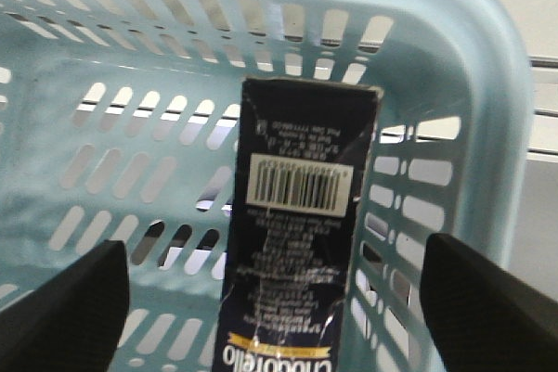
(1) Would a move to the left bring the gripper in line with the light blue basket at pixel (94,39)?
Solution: yes
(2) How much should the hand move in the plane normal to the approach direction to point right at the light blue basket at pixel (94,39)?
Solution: 102 mm to the left, then 38 mm up
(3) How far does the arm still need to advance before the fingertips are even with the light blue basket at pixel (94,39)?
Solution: 174 mm
